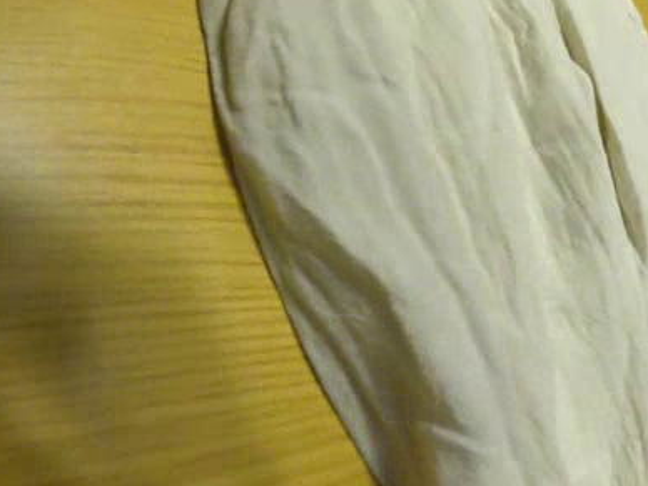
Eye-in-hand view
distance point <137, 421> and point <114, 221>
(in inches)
about 1.7 inches
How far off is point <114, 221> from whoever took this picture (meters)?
about 0.106 meters
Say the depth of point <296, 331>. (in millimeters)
about 125 millimeters
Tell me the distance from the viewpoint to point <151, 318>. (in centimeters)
about 10.4 centimeters
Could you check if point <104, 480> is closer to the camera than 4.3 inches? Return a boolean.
true
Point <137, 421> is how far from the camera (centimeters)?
about 9.5 centimeters
